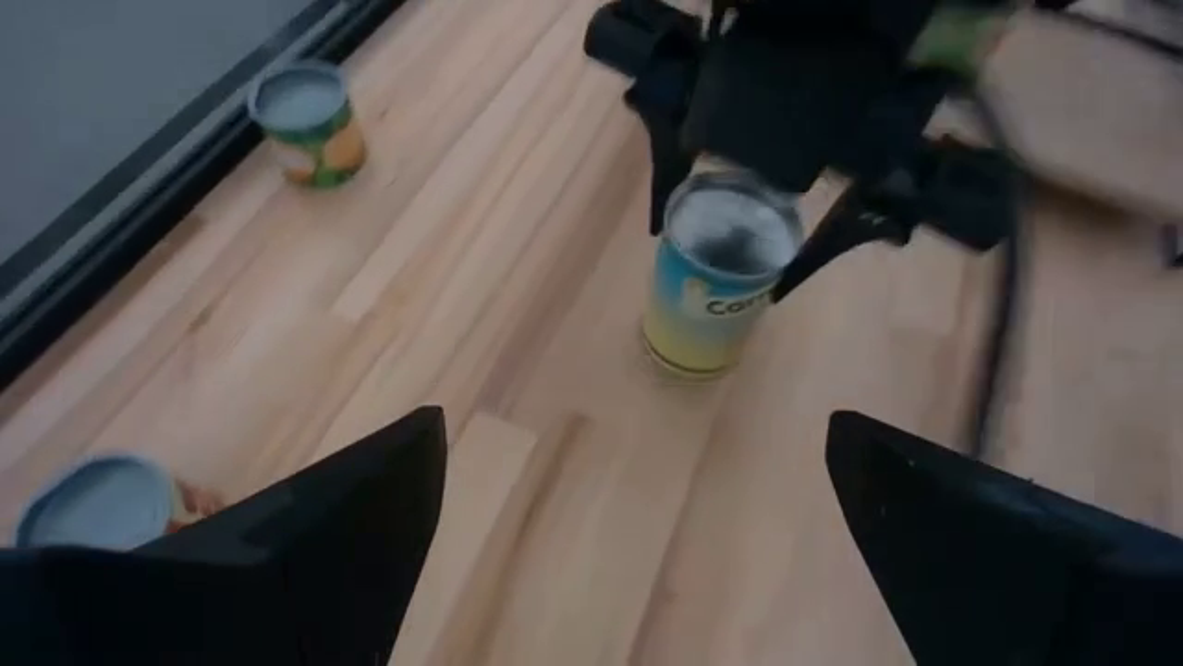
required jaw opening for the green-labelled can located at (298, 100) (millimeters): 56
object length the green-labelled can located at (298, 100) (millimeters): 84
